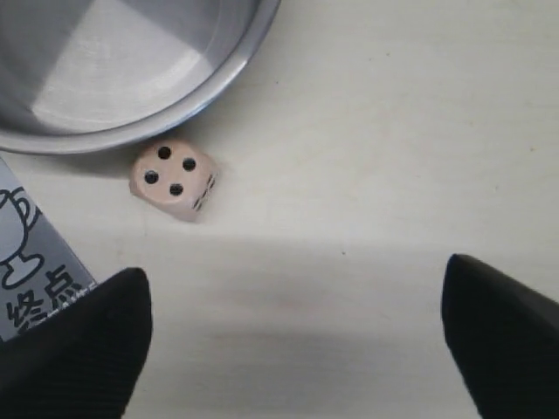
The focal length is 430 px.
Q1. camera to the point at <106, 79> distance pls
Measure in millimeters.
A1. 213 mm

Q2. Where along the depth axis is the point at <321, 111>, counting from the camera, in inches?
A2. 8.6 in

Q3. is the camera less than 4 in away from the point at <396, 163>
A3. No

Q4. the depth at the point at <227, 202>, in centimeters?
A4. 21.0 cm

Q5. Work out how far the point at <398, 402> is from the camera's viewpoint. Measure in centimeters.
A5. 20.3 cm

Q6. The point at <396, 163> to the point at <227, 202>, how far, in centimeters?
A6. 8.6 cm

